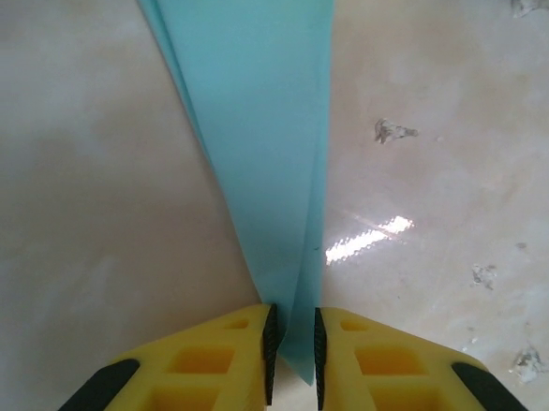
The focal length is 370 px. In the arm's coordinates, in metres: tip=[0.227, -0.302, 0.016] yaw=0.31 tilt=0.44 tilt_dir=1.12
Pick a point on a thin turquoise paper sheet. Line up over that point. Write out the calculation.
Thin turquoise paper sheet: at (242, 27)
Where the gripper would land: (294, 319)
Gap right in the picture ≈ -0.013 m
Gap up in the picture ≈ 0.071 m
Picture right, in the arm's axes = (cos(yaw), sin(yaw)) = (cos(0.31), sin(0.31)) = (0.952, 0.305)
Picture up, in the arm's axes = (-sin(yaw), cos(yaw)) = (-0.305, 0.952)
Move = gap right × picture right + gap up × picture up = -0.013 × (0.952, 0.305) + 0.071 × (-0.305, 0.952) = (-0.034, 0.064) m
Goal = tip + move = (0.227, -0.302) + (-0.034, 0.064) = (0.193, -0.238) m
Length of the move = √((-0.034)² + 0.064²) = 0.072 m
Already lined up (within 0.02 m)? 0.072 ≥ 0.02, so no
